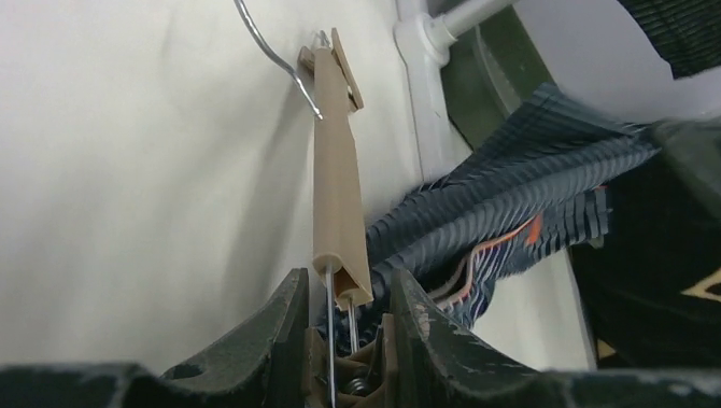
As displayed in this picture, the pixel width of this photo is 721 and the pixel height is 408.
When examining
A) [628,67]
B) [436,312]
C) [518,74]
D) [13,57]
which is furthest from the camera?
[628,67]

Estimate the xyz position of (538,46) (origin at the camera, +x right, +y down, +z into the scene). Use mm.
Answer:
(267, -235, 704)

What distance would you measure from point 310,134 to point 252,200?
0.075 metres

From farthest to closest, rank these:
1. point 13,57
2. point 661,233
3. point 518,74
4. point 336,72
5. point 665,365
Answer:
point 518,74 → point 661,233 → point 665,365 → point 336,72 → point 13,57

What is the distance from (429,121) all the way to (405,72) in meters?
0.061

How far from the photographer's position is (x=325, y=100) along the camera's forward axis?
23.2 centimetres

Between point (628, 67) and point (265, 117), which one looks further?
point (628, 67)

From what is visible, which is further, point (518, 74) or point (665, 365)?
point (518, 74)

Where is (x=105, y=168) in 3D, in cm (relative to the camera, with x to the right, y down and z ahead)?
(-10.2, -1.4, 18.4)

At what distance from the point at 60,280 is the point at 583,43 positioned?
743mm

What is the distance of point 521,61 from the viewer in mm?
666

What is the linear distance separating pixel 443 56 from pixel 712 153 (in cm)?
24.1

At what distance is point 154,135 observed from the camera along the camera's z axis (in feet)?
0.680

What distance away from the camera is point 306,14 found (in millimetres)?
338

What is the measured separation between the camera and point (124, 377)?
33 millimetres

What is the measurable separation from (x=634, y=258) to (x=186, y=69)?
609mm

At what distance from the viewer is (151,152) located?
20.3 centimetres

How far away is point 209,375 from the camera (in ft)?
0.232

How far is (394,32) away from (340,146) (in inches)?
10.94

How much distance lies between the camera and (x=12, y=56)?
0.560ft

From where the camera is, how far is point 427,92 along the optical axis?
0.423 m

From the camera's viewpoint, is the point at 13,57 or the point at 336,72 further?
the point at 336,72

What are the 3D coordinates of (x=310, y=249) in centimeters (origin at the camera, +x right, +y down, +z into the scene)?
(-2.8, 2.6, 26.2)
